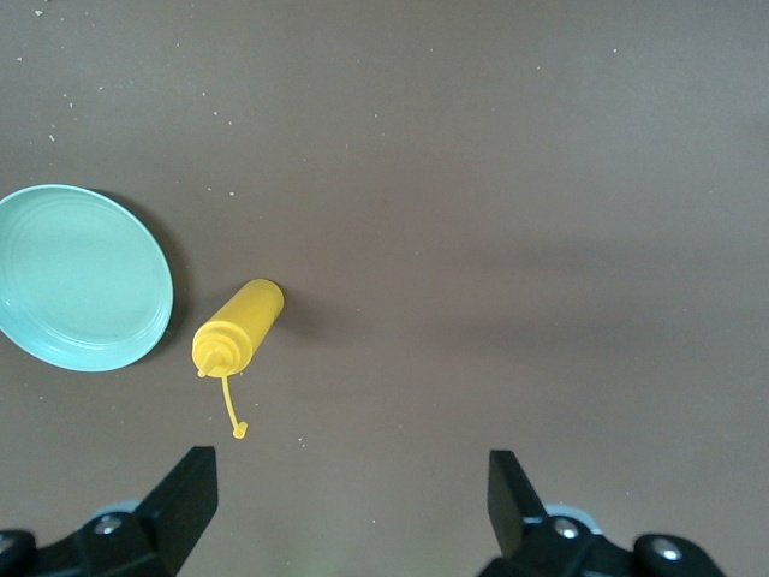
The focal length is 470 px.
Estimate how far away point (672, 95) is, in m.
0.447
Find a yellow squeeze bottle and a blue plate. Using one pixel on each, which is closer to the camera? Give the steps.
Yellow squeeze bottle: at (228, 339), depth ≈ 36.3 cm
Blue plate: at (87, 287), depth ≈ 49.3 cm
Depths: 36.3 < 49.3
Answer: yellow squeeze bottle
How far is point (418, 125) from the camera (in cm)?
45.2
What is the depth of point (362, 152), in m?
0.458
